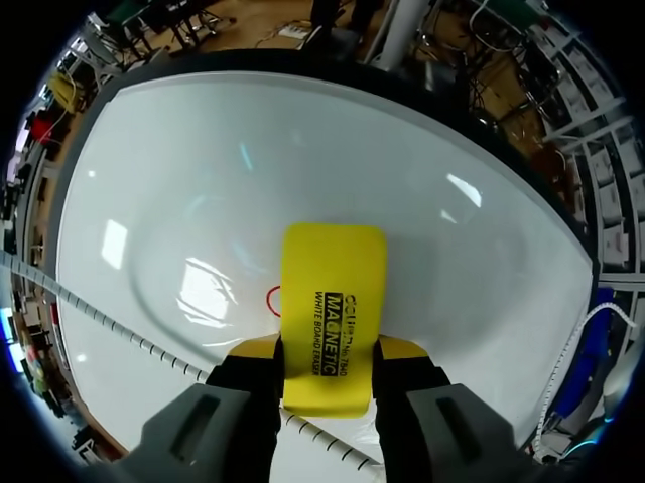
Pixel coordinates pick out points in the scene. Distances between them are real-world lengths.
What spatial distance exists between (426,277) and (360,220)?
57mm

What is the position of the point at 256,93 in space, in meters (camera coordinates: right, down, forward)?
(-0.056, -0.121, 0.129)

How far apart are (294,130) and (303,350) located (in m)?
0.13

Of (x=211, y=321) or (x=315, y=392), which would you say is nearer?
(x=315, y=392)

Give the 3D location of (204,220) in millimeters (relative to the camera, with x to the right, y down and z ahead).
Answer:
(-81, -17, 122)

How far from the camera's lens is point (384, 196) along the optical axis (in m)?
0.13

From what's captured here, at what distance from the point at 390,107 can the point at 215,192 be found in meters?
0.14

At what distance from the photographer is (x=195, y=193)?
0.403ft

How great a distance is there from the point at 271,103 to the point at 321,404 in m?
0.19

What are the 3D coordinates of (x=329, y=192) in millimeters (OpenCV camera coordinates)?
(1, -33, 127)

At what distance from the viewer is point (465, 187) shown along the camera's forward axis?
0.431 ft

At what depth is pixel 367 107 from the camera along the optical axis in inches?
5.16

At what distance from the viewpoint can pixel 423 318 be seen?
0.411 ft

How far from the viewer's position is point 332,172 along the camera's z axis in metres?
0.13

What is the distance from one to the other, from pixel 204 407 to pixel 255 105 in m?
0.18

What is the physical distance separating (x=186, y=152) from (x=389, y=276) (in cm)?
17.0

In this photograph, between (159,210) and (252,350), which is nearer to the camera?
(252,350)

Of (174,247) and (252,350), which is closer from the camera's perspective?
(252,350)

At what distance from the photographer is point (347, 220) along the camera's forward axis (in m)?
0.13

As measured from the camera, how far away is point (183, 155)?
0.12 m

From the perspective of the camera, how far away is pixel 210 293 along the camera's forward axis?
12.0cm
